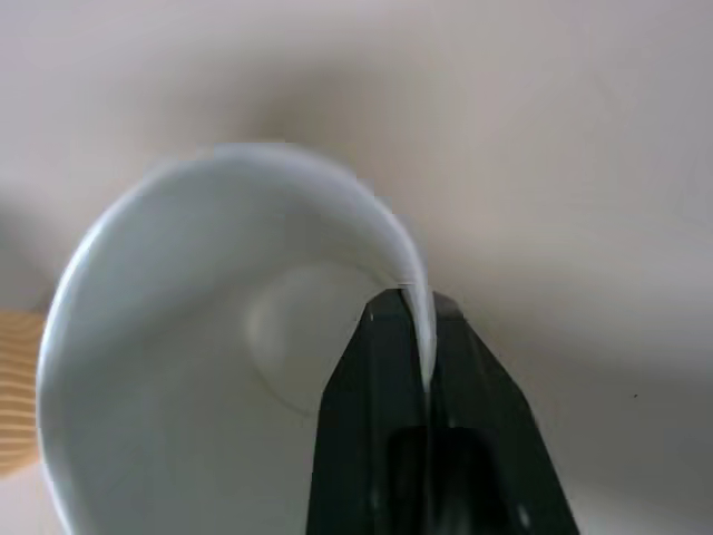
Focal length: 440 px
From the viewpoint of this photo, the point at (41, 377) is 76 mm away.
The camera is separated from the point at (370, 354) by 67 mm.
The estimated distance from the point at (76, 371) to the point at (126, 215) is 31 mm.
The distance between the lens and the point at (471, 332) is 70 mm.
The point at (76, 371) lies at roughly 80 mm from the camera.
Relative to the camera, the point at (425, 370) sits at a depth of 65 mm.
